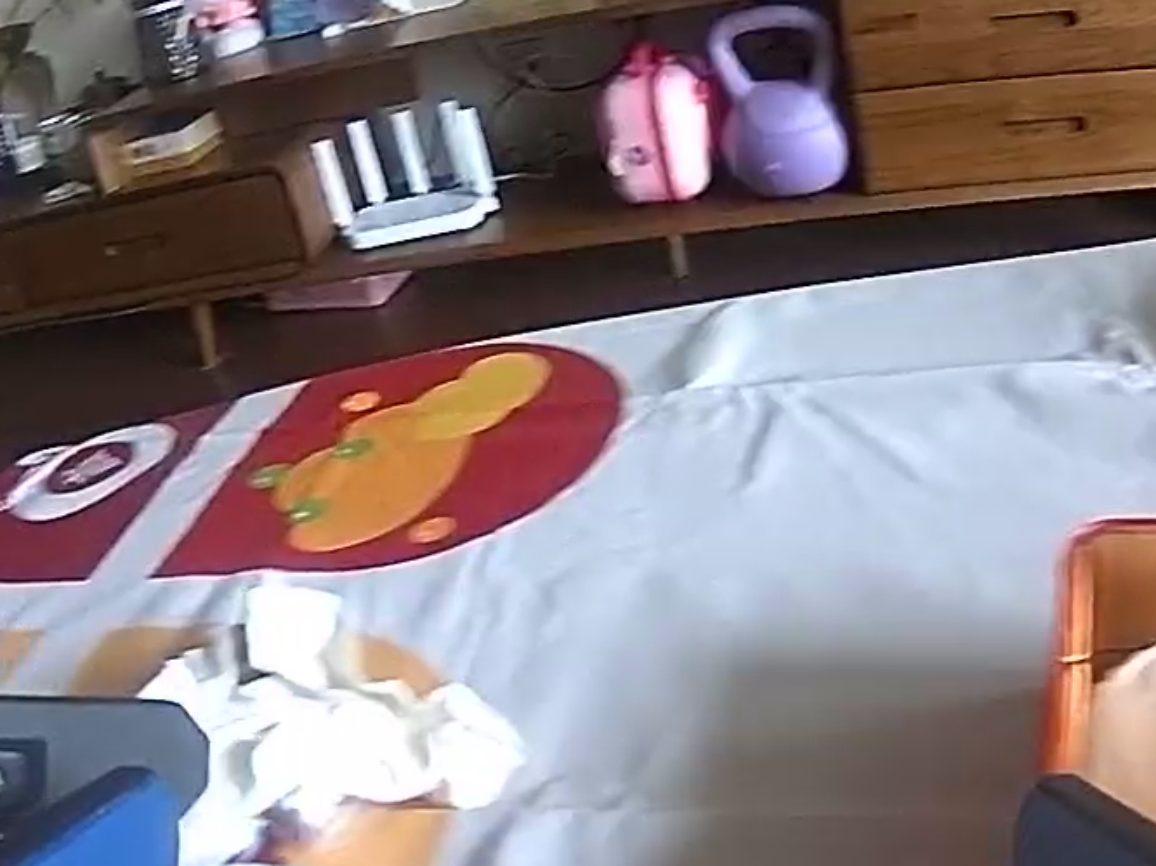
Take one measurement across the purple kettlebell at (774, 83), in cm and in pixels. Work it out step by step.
Real span ≈ 27.0 cm
Edges: (764, 5), (790, 194)
Span in pixels = √((790 − 764)² + (194 − 5)²) = 191 px
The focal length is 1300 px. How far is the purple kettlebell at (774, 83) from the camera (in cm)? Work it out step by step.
Depth = focal length × real span ÷ span in pixels = 1300 × 27.0 ÷ 191 = 183.8 cm
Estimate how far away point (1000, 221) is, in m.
1.812
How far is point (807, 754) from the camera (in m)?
0.419
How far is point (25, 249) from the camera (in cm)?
207.2
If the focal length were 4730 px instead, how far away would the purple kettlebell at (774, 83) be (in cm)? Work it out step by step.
Depth = focal length × real span ÷ span in pixels = 4730 × 27.0 ÷ 191 = 668.6 cm
